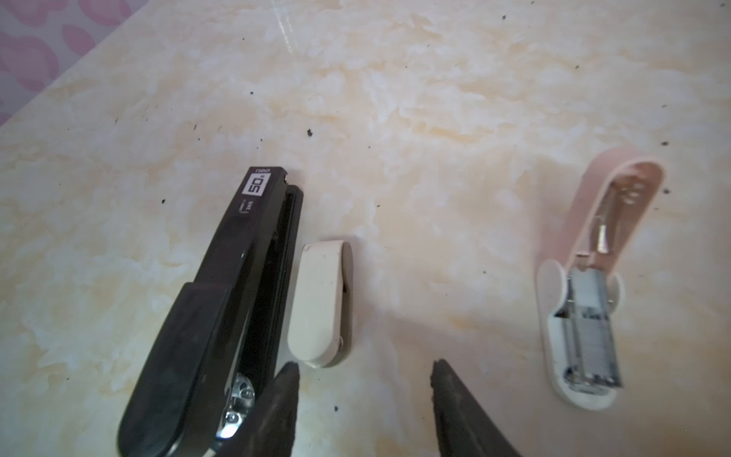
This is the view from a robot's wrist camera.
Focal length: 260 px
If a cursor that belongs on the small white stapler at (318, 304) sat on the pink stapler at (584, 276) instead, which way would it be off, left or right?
right
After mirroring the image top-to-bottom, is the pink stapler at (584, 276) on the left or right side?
right
